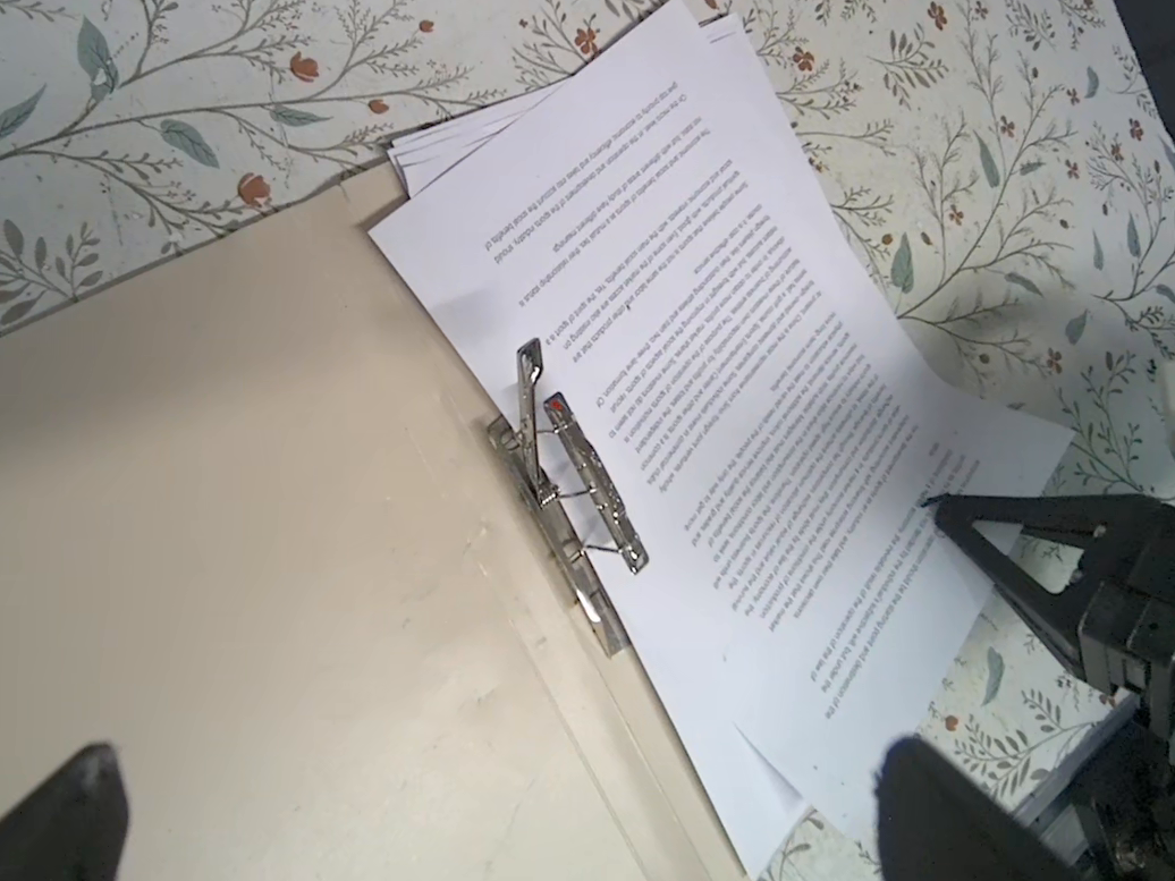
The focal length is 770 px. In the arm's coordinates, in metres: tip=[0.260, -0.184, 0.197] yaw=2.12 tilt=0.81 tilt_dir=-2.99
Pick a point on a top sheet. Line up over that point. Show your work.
Top sheet: at (767, 397)
Where the gripper would land: (287, 650)
Gap right in the picture ≈ 0.212 m
Gap up in the picture ≈ 0.097 m
Picture right, in the arm's axes = (cos(yaw), sin(yaw)) = (cos(2.12), sin(2.12)) = (-0.522, 0.853)
Picture up, in the arm's axes = (-sin(yaw), cos(yaw)) = (-0.853, -0.522)
Move = gap right * picture right + gap up * picture up = 0.212 * (-0.522, 0.853) + 0.097 * (-0.853, -0.522) = (-0.193, 0.130) m
Target = tip + move = (0.260, -0.184) + (-0.193, 0.130) = (0.067, -0.054) m
Length of the move = sqrt((-0.193)^2 + 0.130^2) = 0.233 m
Lined up before moving (within 0.02 m)? 0.233 >= 0.02, so no
